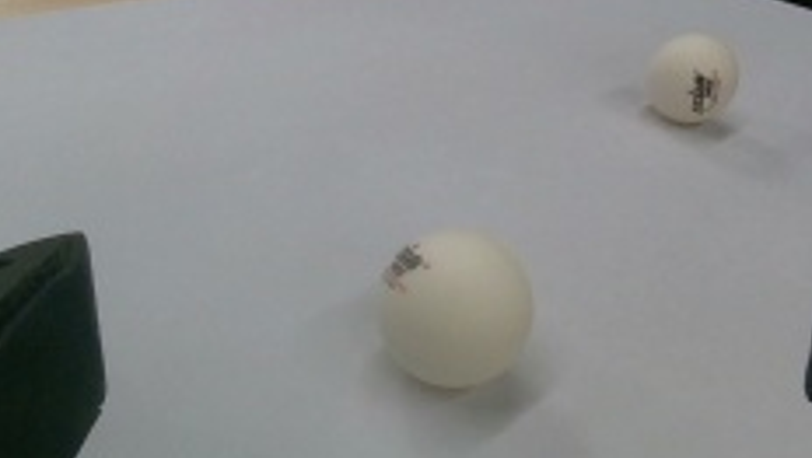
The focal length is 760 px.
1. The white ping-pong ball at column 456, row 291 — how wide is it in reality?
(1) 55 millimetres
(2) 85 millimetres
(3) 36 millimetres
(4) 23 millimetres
(3)
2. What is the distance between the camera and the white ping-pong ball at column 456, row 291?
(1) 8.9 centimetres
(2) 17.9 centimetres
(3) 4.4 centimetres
(2)
